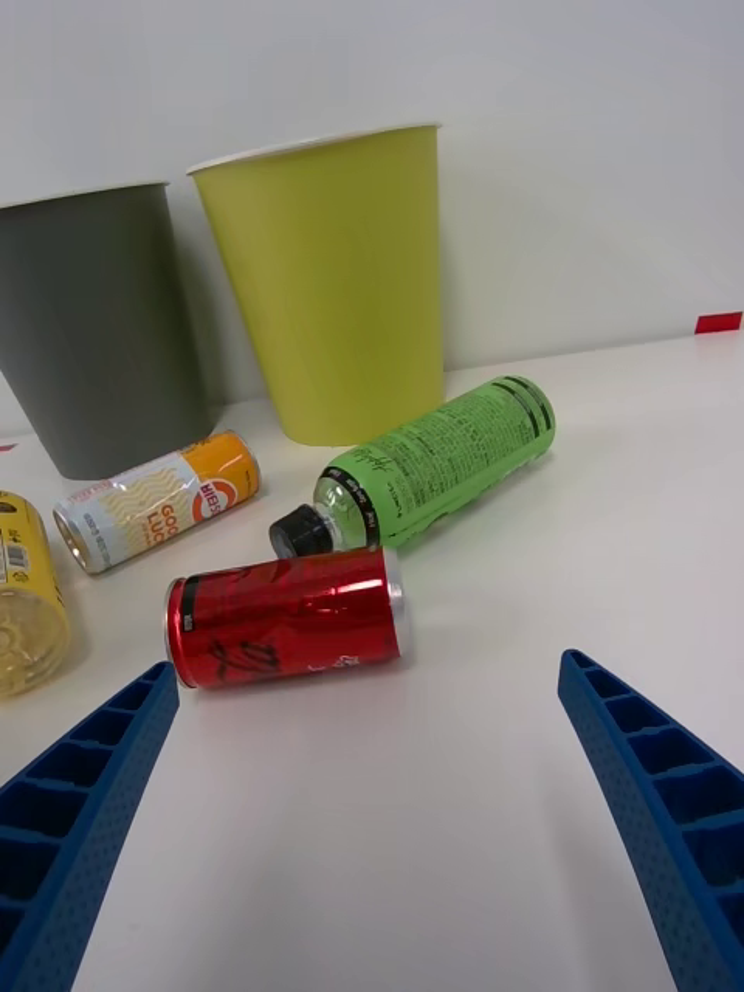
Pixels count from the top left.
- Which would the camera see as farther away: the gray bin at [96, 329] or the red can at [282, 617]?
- the gray bin
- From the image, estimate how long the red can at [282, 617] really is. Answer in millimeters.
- 103 millimeters
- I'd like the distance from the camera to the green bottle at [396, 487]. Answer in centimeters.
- 33.4 centimeters
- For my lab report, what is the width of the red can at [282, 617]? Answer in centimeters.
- 5.1 centimeters
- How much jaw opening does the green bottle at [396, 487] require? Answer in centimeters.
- 5.7 centimeters
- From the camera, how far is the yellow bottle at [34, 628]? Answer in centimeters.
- 30.0 centimeters
